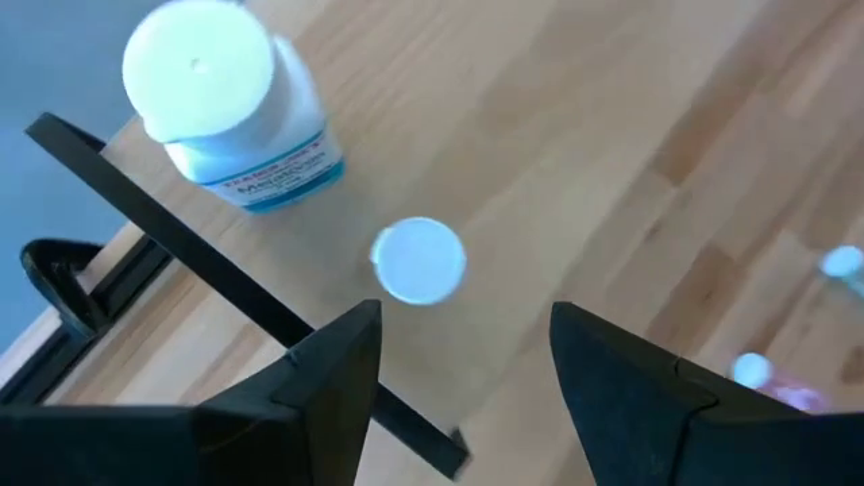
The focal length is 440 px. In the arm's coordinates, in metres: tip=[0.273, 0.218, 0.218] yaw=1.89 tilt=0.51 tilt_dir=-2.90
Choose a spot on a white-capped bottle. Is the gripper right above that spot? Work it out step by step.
White-capped bottle: at (218, 76)
Where the gripper would land: (451, 322)
Offset right in the picture ≈ -0.066 m
Offset up in the picture ≈ 0.063 m
Picture right, in the arm's axes = (cos(yaw), sin(yaw)) = (cos(1.89), sin(1.89)) = (-0.314, 0.949)
Picture up, in the arm's axes = (-sin(yaw), cos(yaw)) = (-0.949, -0.314)
Move = offset right × picture right + offset up × picture up = -0.066 × (-0.314, 0.949) + 0.063 × (-0.949, -0.314) = (-0.039, -0.082) m
New position = tip + move = (0.273, 0.218) + (-0.039, -0.082) = (0.234, 0.136) m
Length of the move = √((-0.039)² + (-0.082)²) = 0.091 m
Lined up (within 0.02 m)? 0.091 ≥ 0.02, so no
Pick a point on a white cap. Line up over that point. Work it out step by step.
White cap: at (419, 251)
Where the gripper would land: (451, 322)
Offset right in the picture ≈ -0.014 m
Offset up in the picture ≈ 0.021 m
Picture right, in the arm's axes = (cos(yaw), sin(yaw)) = (cos(1.89), sin(1.89)) = (-0.314, 0.949)
Picture up, in the arm's axes = (-sin(yaw), cos(yaw)) = (-0.949, -0.314)
Move = offset right × picture right + offset up × picture up = -0.014 × (-0.314, 0.949) + 0.021 × (-0.949, -0.314) = (-0.016, -0.020) m
New position = tip + move = (0.273, 0.218) + (-0.016, -0.020) = (0.257, 0.198) m
Length of the move = √((-0.016)² + (-0.020)²) = 0.026 m
Lined up before moving (within 0.02 m)? 0.026 ≥ 0.02, so no
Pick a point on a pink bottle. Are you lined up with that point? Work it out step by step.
Pink bottle: at (753, 373)
Where the gripper would land: (451, 322)
Offset right in the picture ≈ 0.242 m
Offset up in the picture ≈ -0.040 m
Picture right, in the arm's axes = (cos(yaw), sin(yaw)) = (cos(1.89), sin(1.89)) = (-0.314, 0.949)
Picture up, in the arm's axes = (-sin(yaw), cos(yaw)) = (-0.949, -0.314)
Move = offset right × picture right + offset up × picture up = 0.242 × (-0.314, 0.949) + (-0.040) × (-0.949, -0.314) = (-0.038, 0.242) m
New position = tip + move = (0.273, 0.218) + (-0.038, 0.242) = (0.235, 0.460) m
Length of the move = √((-0.038)² + 0.242²) = 0.245 m
Lined up (within 0.02 m)? 0.245 ≥ 0.02, so no
